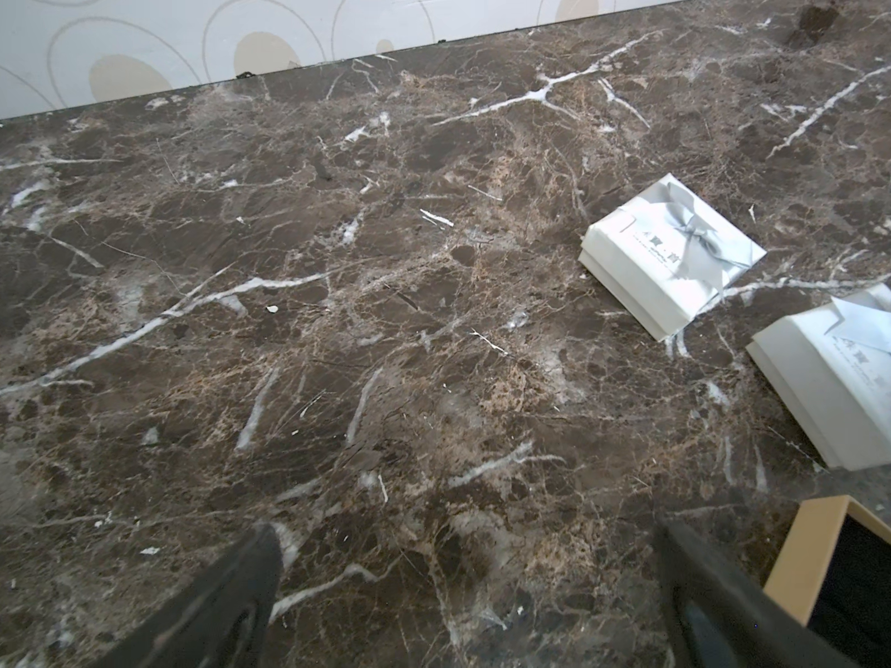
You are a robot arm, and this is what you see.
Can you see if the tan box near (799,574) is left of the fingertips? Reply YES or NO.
NO
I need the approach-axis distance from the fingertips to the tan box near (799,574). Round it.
0.04 m
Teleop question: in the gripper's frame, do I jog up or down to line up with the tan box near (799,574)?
down
